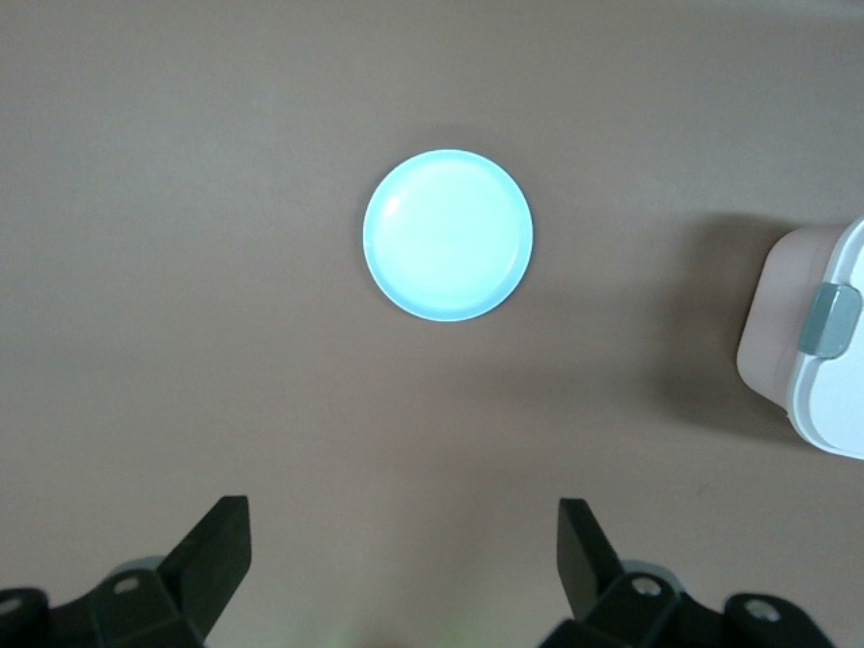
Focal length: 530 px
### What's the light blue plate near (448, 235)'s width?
18.6 cm.

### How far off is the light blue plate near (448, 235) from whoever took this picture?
58.6 cm.

